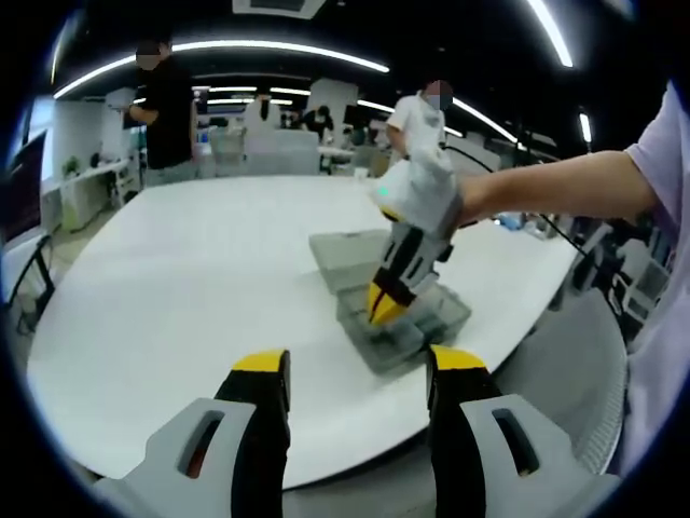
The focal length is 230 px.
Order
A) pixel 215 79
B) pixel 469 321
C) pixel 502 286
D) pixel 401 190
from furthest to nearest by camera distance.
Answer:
1. pixel 215 79
2. pixel 502 286
3. pixel 469 321
4. pixel 401 190

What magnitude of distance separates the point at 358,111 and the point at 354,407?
13.607 feet

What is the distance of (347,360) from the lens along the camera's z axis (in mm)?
254

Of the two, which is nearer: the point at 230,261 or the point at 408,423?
the point at 408,423

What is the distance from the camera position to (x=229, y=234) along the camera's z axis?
0.488 metres

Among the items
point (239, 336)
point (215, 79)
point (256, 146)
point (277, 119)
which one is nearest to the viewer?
point (239, 336)

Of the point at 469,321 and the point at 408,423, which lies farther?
the point at 469,321

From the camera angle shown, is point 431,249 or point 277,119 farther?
point 277,119

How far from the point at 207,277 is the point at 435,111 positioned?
6.079 feet

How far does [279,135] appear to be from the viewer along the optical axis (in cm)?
120.4

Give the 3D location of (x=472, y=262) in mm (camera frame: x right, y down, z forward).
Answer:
(311, 31, 544)

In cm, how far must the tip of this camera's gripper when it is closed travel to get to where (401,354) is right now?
13.4

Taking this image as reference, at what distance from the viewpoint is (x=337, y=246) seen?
379 mm

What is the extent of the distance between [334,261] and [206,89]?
9.755 ft

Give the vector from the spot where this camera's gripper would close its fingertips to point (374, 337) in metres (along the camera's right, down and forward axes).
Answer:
(0.026, 0.046, 0.120)

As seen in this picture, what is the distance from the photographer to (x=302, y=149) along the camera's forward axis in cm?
130.8

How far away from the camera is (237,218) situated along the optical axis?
576 millimetres

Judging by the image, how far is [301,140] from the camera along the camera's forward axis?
128.5cm

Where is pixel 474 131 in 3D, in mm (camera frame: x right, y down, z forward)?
(2881, -2846, 4368)

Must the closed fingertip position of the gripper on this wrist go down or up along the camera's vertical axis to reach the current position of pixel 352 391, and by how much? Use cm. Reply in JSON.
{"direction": "down", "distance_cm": 10.2}

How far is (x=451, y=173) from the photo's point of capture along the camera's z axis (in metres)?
0.169

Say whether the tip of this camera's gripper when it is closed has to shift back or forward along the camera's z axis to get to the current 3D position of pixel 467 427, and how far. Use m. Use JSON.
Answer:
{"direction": "back", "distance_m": 0.077}

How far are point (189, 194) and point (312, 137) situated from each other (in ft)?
2.817

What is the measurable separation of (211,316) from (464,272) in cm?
50.9

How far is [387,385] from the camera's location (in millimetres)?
228

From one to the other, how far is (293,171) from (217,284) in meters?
1.150

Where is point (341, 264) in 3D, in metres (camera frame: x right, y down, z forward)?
(-0.019, 0.021, 0.352)
